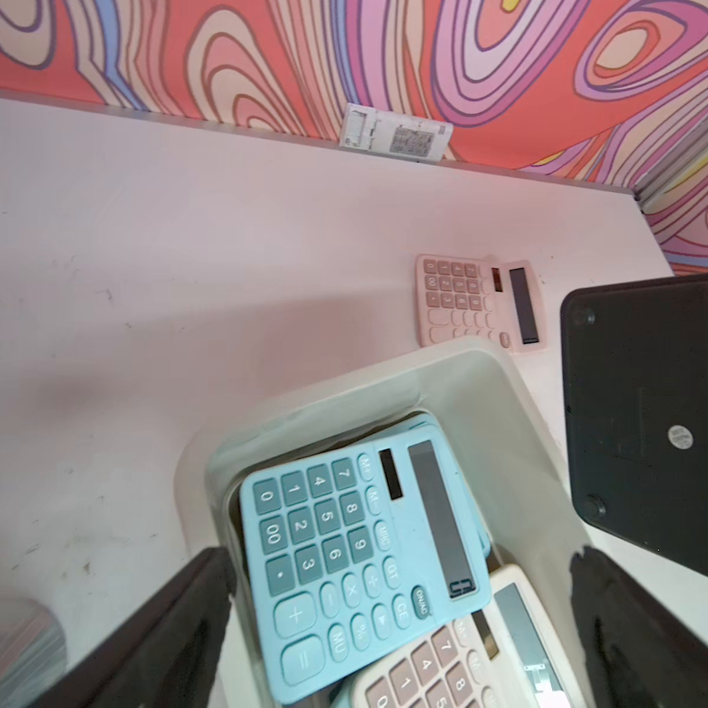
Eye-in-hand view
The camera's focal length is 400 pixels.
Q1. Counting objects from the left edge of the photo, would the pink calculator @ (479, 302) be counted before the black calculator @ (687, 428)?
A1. yes

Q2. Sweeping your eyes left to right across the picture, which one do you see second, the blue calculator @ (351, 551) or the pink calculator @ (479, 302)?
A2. the pink calculator

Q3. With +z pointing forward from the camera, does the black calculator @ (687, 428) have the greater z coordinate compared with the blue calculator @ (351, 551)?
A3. no

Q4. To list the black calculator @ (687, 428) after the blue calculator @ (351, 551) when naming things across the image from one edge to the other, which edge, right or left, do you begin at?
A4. left

